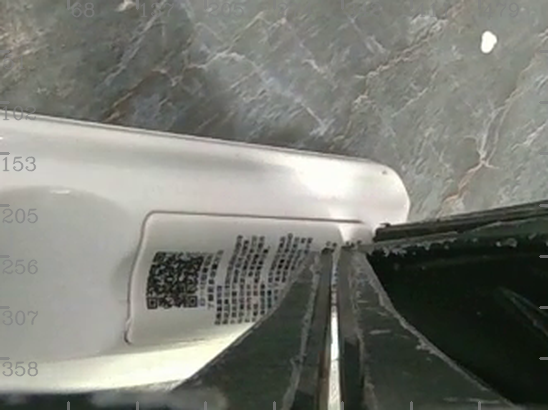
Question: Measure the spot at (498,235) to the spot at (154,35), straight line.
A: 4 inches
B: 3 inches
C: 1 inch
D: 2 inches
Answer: B

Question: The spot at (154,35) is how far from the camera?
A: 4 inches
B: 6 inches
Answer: B

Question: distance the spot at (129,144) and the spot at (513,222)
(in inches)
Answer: 3 inches.

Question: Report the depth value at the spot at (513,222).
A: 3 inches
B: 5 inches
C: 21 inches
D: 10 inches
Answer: B

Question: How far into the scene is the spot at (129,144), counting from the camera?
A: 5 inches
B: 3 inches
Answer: A

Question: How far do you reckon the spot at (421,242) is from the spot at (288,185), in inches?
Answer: 1 inch.

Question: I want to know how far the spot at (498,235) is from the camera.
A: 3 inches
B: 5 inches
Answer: B

